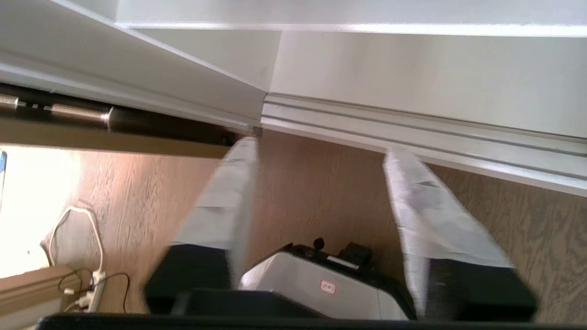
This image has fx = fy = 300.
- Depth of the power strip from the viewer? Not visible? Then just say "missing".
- 1558 mm
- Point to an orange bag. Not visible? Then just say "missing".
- missing
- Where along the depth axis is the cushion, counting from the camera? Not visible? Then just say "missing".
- missing
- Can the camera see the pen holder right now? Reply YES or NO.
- NO
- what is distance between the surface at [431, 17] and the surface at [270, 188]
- 729 mm
